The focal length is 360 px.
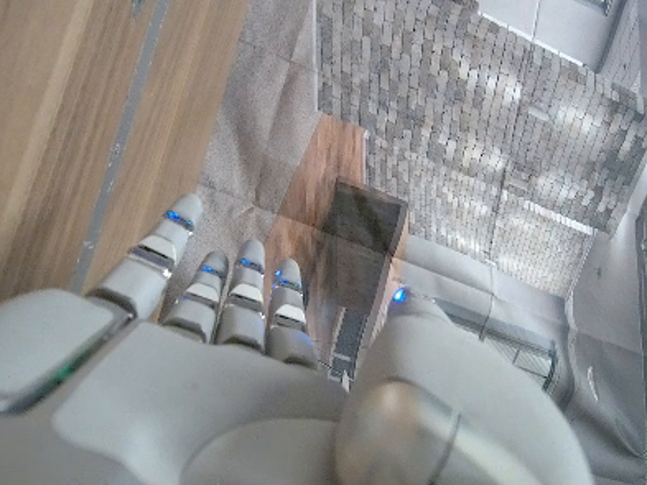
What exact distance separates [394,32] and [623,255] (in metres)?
0.554

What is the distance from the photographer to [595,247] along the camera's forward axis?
673mm

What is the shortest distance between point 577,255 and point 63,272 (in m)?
0.753

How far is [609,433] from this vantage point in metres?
0.624

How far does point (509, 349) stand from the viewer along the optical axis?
598mm

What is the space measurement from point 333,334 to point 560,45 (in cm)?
66.4

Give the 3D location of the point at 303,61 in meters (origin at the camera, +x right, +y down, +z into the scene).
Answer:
(-0.033, -0.265, 0.589)

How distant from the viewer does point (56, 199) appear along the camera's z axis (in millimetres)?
191

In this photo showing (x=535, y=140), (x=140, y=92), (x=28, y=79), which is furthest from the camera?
(x=535, y=140)

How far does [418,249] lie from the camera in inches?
23.06

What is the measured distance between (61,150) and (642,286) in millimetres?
880

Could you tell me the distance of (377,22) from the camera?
0.636 m

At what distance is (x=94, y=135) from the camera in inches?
8.38

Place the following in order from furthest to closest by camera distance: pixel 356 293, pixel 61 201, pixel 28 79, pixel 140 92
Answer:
1. pixel 356 293
2. pixel 140 92
3. pixel 61 201
4. pixel 28 79

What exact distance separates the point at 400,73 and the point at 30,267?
1.957 feet

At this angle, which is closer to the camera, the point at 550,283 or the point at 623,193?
the point at 550,283

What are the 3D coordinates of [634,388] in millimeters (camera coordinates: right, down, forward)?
(542, 238, 649)

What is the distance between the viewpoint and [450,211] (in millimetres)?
614

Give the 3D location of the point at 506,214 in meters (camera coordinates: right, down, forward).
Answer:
(0.313, -0.043, 0.641)

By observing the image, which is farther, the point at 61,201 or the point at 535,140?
the point at 535,140

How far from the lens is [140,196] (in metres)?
0.308

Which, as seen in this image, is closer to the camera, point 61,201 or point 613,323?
point 61,201

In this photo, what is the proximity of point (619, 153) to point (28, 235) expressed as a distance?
895 mm
